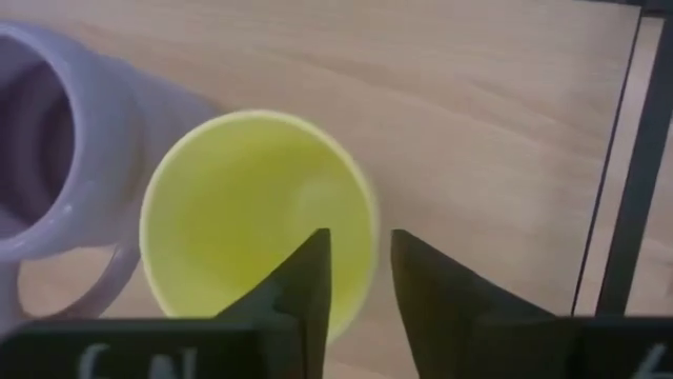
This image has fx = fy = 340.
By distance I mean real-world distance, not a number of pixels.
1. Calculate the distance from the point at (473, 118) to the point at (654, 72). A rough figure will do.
3 inches
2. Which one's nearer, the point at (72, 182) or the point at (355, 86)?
The point at (72, 182)
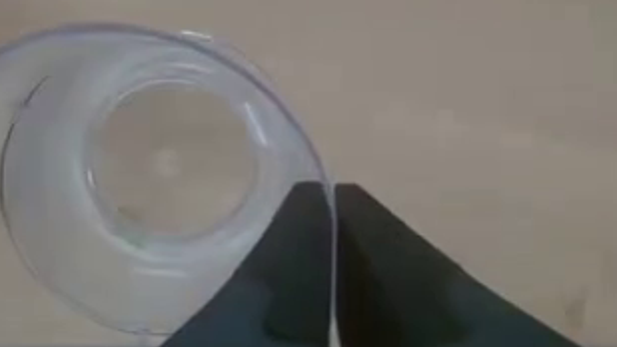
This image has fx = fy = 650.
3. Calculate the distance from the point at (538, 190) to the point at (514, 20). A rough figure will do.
3 inches
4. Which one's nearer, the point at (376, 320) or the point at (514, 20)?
The point at (376, 320)
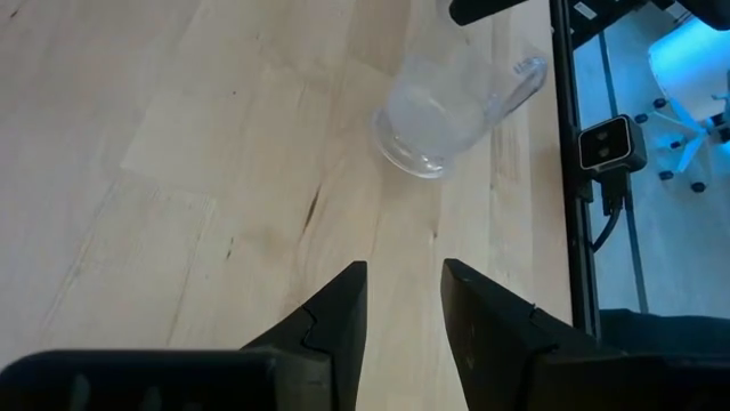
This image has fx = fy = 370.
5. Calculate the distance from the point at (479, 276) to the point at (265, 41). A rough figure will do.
9 inches
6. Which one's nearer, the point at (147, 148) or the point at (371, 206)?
The point at (147, 148)
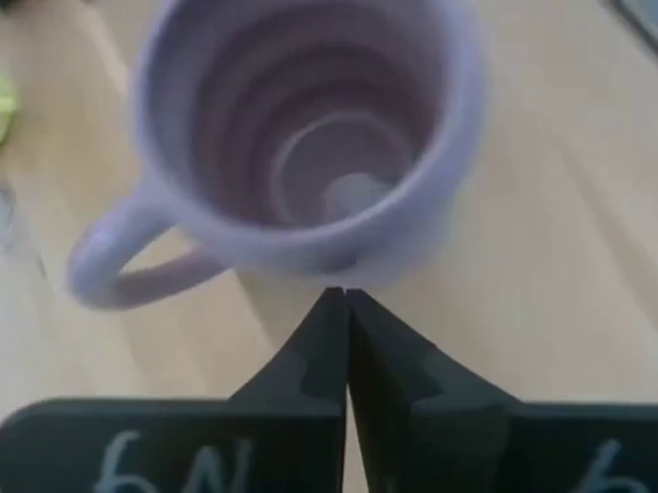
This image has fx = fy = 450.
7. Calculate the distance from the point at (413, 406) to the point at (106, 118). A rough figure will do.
17 inches
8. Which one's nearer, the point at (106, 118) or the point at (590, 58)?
The point at (590, 58)
